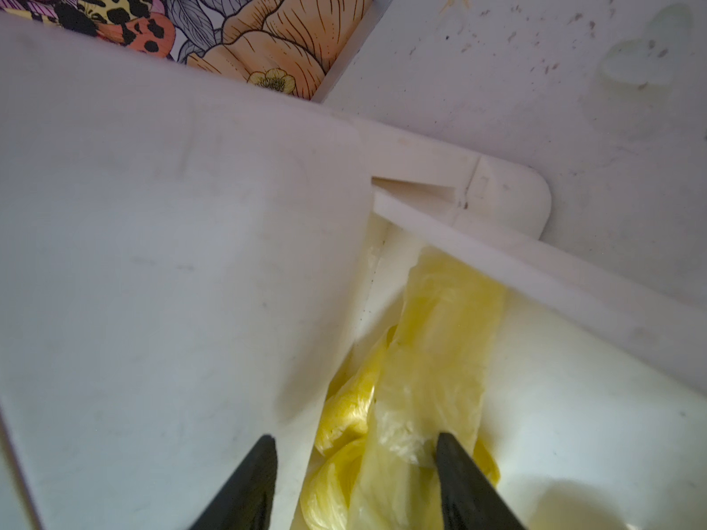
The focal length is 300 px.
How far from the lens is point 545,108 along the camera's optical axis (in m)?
0.19

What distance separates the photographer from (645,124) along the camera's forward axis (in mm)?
157

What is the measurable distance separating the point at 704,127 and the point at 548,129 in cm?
6.7

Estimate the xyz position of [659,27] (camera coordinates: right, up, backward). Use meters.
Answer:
(0.153, 0.111, -0.152)

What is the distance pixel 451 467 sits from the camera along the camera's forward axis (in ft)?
0.25

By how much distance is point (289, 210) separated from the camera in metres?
0.08

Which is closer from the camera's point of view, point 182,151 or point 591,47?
point 182,151

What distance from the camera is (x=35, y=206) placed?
48mm

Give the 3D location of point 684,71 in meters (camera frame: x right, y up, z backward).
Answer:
(0.160, 0.087, -0.146)

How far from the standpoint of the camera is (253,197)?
6.9 cm

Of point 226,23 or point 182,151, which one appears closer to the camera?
point 182,151

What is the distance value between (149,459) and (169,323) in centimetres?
3.6

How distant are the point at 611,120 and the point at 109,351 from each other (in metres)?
0.24

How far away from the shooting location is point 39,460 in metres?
0.06

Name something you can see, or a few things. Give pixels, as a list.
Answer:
- pale yellow roll [439, 349]

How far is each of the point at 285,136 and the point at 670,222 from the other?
19.5 centimetres

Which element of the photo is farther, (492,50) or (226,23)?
(226,23)

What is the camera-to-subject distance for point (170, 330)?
0.219ft
